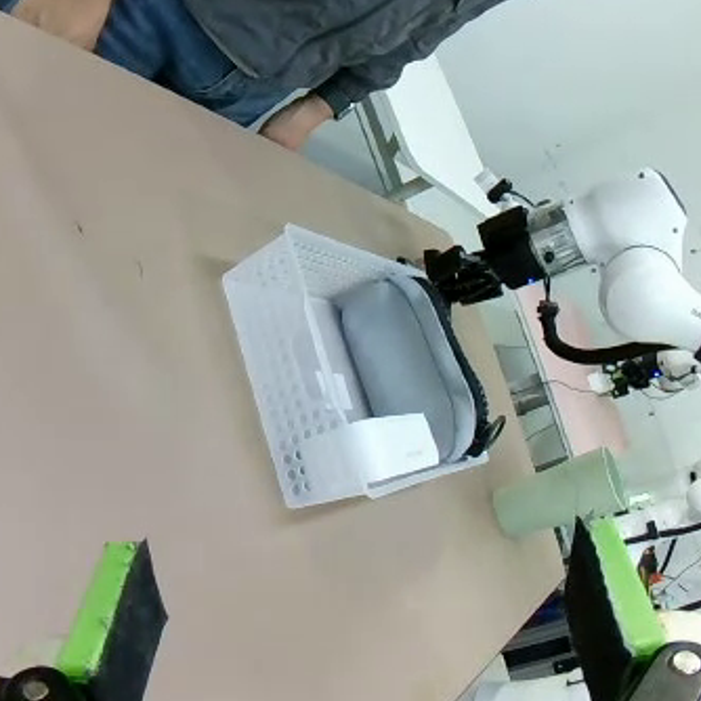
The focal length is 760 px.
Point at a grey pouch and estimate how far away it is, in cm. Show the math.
Position in the image: (404, 349)
Opposite edges: (372, 284), (459, 459)
Apparent size = sqrt((459 - 372)^2 + (459 - 284)^2) = 195 px
Physical size: about 18.5 cm
Distance = focal length * physical size / apparent size = 760 * 18.5 / 195 = 72.1 cm
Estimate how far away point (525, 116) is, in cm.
311.0
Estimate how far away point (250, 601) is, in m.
0.48
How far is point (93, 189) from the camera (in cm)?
51.0
